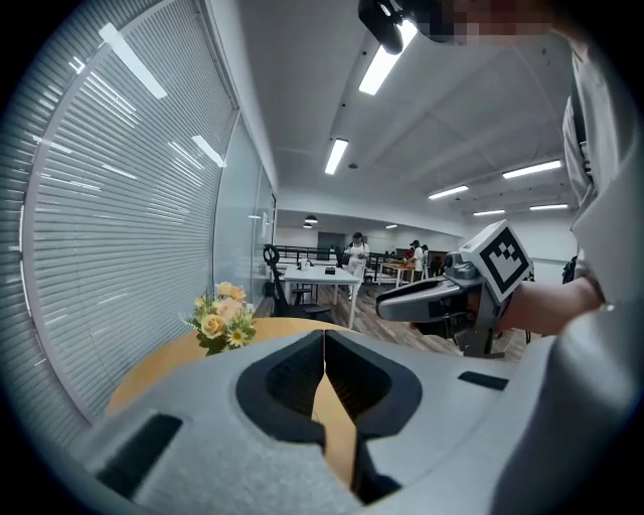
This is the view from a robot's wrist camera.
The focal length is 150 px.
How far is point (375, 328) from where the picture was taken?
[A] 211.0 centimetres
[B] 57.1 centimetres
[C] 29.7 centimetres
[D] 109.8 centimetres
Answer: A
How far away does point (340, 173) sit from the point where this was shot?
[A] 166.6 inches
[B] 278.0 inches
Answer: A
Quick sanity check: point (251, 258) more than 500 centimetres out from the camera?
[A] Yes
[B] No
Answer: B
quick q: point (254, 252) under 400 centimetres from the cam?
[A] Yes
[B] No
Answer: A
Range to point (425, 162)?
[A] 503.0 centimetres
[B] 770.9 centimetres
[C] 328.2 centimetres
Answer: C
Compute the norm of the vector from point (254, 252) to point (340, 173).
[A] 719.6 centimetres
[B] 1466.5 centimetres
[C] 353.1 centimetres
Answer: C
